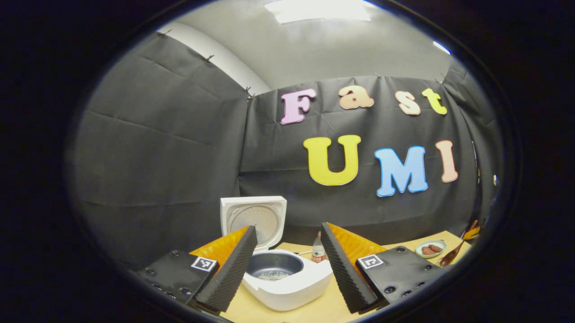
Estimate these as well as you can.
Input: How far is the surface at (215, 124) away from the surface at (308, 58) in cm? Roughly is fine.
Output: 239 centimetres
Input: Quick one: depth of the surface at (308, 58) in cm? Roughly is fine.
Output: 200 centimetres
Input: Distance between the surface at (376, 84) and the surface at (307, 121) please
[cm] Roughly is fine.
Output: 69 centimetres
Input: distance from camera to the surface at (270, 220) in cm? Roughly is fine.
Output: 50 centimetres
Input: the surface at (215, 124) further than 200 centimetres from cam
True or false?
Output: false
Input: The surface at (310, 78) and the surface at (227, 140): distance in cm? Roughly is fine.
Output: 259 centimetres
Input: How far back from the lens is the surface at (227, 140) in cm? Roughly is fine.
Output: 101 centimetres
